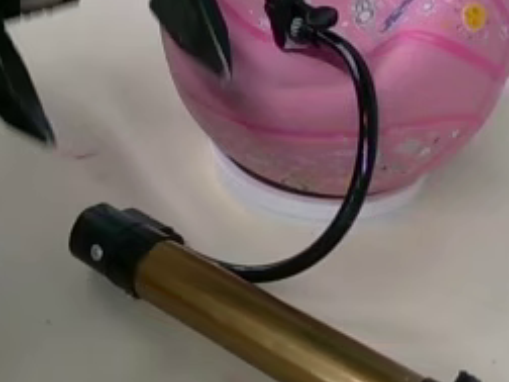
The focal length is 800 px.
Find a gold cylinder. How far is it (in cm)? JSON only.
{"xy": [314, 358], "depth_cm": 29.3}
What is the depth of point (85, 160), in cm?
42.6
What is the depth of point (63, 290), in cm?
34.4
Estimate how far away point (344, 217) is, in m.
0.300
